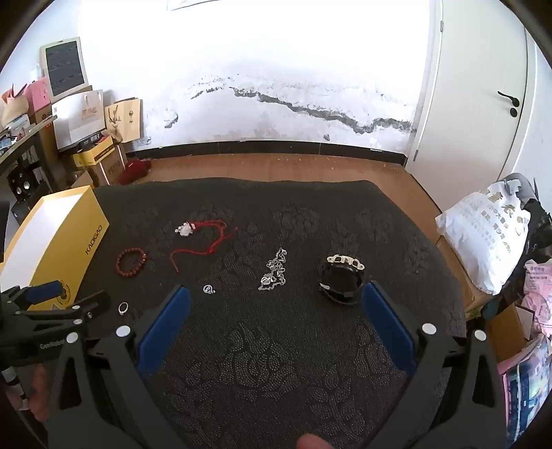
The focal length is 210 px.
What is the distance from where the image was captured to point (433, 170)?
4.018 feet

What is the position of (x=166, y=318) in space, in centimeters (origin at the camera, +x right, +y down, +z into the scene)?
(-4.8, 4.0, 7.7)

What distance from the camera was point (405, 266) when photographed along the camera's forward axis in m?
0.319

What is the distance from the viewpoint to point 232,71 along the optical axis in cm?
114.6

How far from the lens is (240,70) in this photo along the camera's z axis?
1145 mm

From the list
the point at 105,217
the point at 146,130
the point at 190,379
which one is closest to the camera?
the point at 190,379

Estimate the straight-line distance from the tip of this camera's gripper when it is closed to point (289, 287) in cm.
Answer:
17.1

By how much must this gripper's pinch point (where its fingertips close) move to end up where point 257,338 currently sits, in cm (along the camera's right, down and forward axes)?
(-2.5, 10.3, 10.7)

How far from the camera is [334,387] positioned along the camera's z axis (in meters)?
0.189

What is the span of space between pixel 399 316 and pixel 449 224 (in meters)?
0.793

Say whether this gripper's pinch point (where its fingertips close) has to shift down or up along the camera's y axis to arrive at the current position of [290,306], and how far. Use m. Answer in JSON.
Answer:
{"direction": "down", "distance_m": 0.071}

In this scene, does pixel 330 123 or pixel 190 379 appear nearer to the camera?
pixel 190 379

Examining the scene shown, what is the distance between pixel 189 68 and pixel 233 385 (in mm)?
1674

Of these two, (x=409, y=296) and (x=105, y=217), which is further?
(x=105, y=217)

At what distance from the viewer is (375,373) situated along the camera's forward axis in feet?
0.643

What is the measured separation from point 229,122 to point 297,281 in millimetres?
1449

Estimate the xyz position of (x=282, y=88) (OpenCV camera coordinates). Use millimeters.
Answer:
(37, -961, 1252)

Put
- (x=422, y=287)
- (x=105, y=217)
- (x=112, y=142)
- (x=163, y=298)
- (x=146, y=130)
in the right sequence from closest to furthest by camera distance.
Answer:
(x=163, y=298) → (x=422, y=287) → (x=105, y=217) → (x=112, y=142) → (x=146, y=130)

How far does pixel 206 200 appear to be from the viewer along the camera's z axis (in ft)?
1.403

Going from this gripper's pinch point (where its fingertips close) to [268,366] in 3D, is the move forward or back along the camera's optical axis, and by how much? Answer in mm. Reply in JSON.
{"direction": "forward", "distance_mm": 81}

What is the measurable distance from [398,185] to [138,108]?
6.786 feet

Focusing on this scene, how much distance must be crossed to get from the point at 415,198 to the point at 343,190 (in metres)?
1.174

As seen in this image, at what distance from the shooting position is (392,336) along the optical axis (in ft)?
0.225

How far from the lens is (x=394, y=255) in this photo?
33.7 cm

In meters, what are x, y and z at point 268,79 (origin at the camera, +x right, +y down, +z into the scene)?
(-0.058, -1.009, 1.205)

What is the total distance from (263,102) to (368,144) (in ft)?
2.956

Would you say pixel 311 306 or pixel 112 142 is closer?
pixel 311 306
